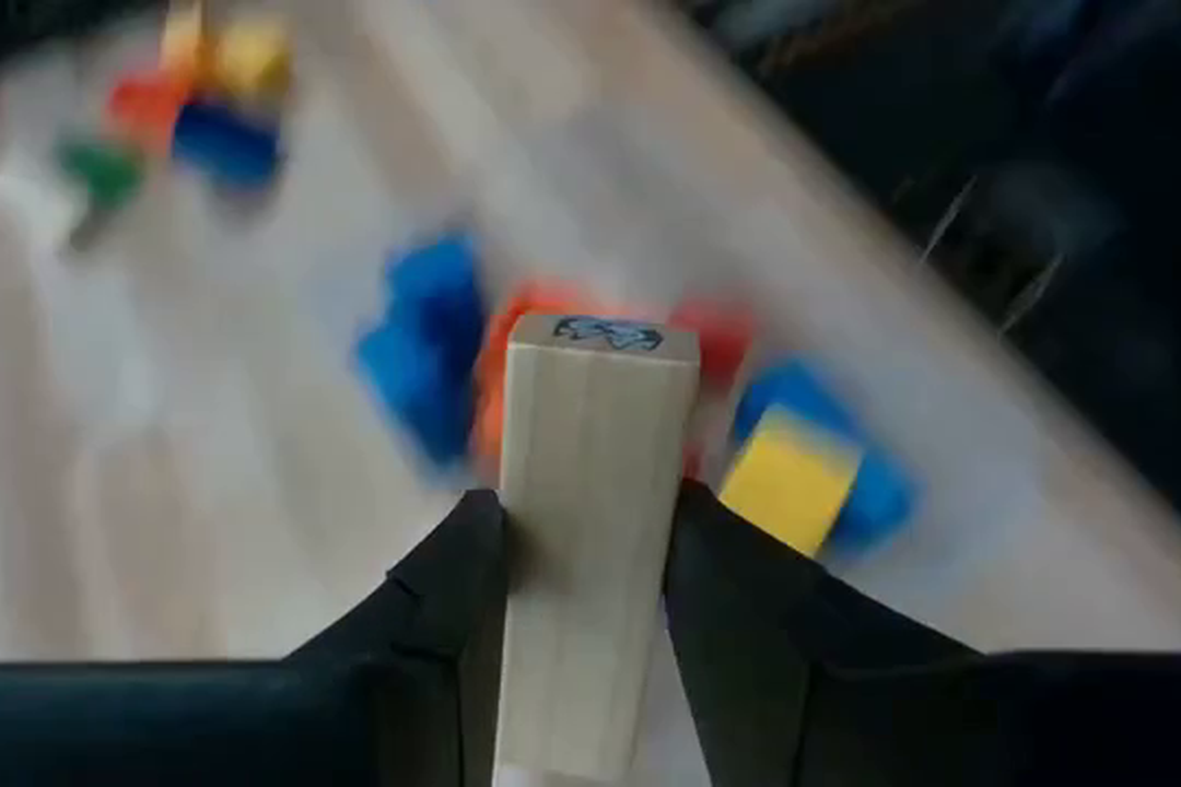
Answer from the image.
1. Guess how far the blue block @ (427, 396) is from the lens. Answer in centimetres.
22.7 cm from the camera.
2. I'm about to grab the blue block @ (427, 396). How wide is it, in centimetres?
It measures about 2.1 cm.
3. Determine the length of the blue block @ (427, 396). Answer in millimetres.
54 mm or so.
